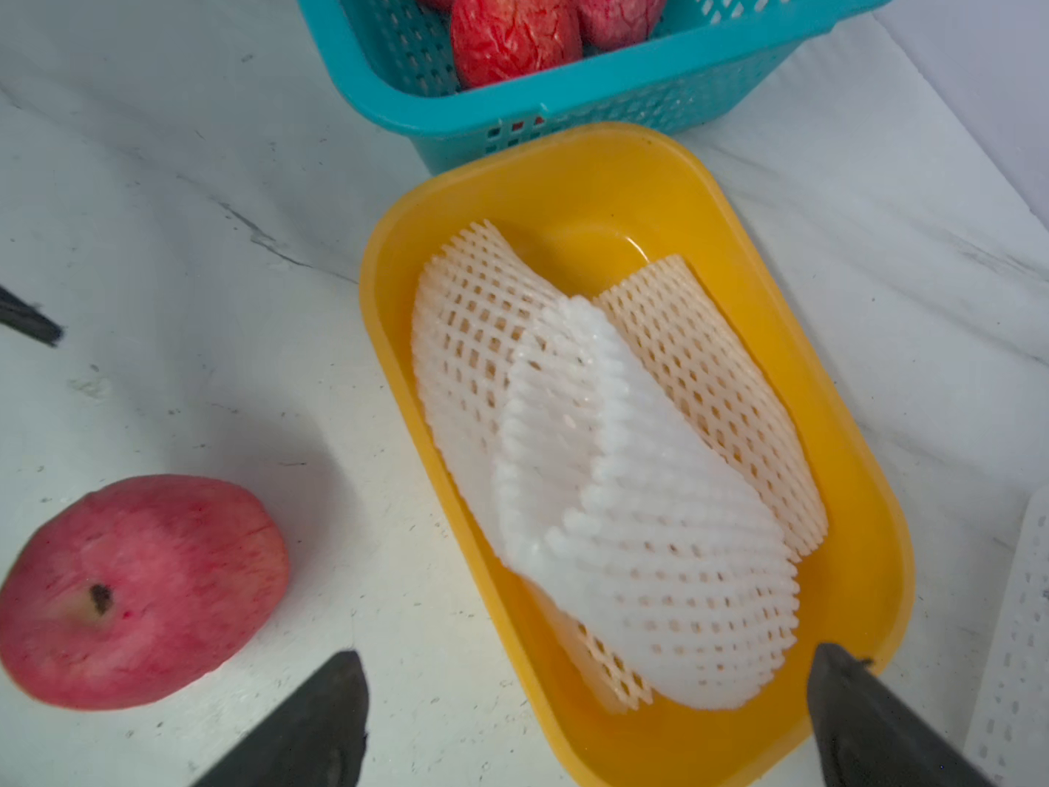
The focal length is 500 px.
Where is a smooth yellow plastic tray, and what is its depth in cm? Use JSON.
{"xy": [602, 200], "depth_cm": 26.2}
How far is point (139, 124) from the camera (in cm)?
25.7
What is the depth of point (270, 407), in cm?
23.7
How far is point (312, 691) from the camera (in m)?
0.081
